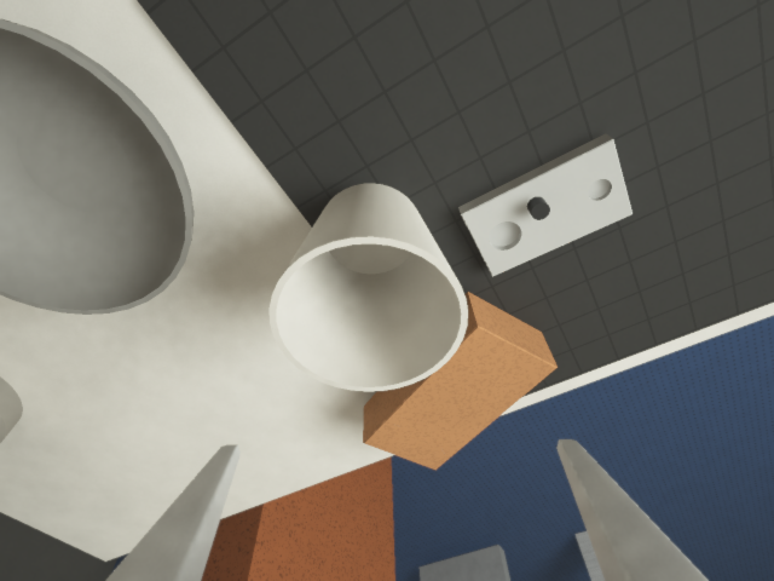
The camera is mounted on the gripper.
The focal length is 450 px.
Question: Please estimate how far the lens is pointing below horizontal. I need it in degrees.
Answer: 54°

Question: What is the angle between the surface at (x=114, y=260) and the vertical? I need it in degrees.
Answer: 48°

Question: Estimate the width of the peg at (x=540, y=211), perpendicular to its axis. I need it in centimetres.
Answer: 1.0 centimetres

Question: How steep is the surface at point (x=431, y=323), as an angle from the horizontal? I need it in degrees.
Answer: 81°

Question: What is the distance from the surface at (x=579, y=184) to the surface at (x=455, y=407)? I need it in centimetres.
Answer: 16.0 centimetres

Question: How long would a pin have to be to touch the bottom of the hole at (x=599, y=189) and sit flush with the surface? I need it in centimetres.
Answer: 0.3 centimetres

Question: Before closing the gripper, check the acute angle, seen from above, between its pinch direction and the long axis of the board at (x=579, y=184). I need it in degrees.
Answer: 28°

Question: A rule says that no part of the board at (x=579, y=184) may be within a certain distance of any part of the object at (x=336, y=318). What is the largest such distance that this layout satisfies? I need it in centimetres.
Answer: 2.1 centimetres

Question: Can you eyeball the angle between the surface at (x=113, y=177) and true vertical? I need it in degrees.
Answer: 90°

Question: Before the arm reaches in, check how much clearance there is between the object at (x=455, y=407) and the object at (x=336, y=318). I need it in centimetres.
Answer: 4.0 centimetres

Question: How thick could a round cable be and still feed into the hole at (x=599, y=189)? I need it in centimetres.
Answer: 1.2 centimetres

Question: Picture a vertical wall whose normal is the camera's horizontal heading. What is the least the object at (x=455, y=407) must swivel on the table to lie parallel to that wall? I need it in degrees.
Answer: 57°

